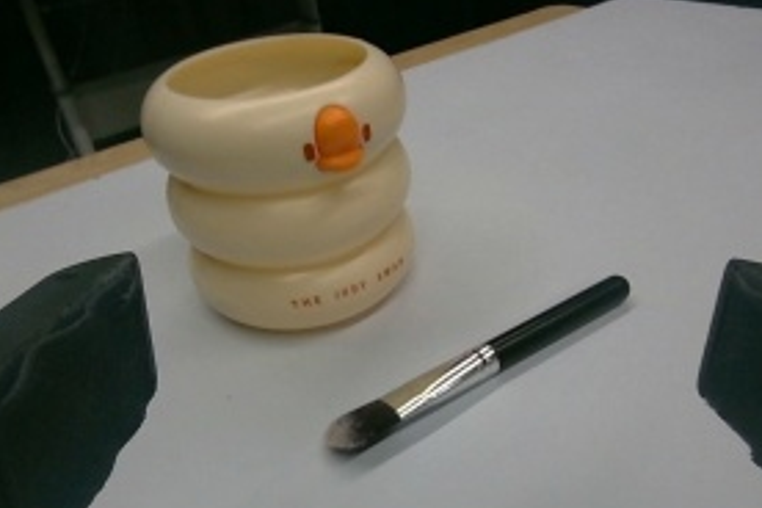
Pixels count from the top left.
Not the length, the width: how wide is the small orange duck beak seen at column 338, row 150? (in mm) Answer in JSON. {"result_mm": 17}
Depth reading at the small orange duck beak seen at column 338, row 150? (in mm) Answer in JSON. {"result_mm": 205}
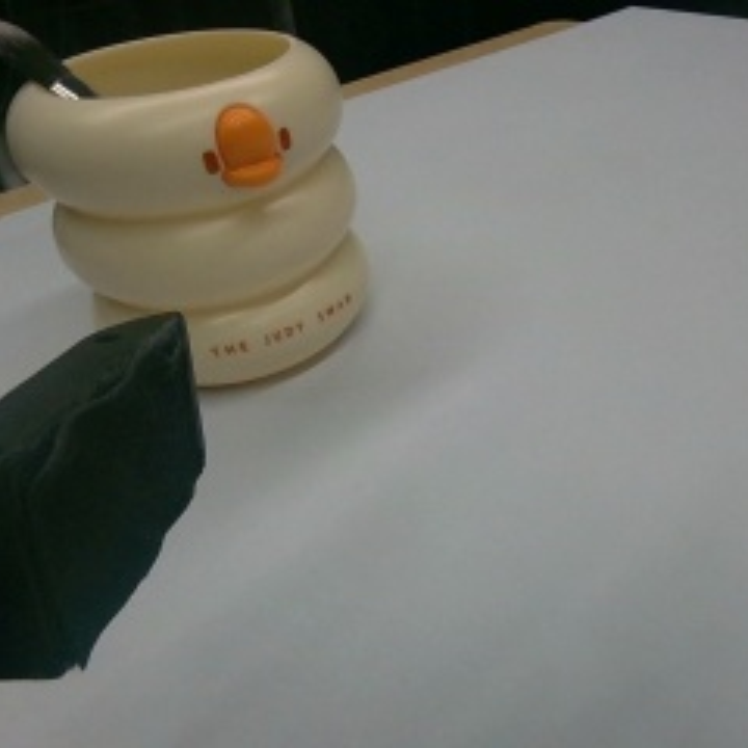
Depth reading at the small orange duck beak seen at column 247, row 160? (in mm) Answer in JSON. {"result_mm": 190}
